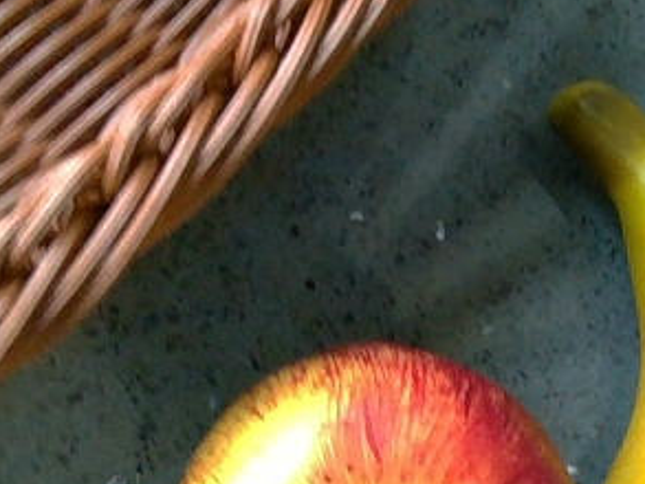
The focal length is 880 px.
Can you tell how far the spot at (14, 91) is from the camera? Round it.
19 cm

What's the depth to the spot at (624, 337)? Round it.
21 cm

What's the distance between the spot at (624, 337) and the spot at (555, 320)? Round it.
2 cm

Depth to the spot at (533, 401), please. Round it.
21 cm

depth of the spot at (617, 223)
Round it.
22 cm

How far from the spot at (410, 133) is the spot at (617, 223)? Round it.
6 cm

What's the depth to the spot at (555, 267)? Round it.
21 cm

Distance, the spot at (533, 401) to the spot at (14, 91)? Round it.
13 cm

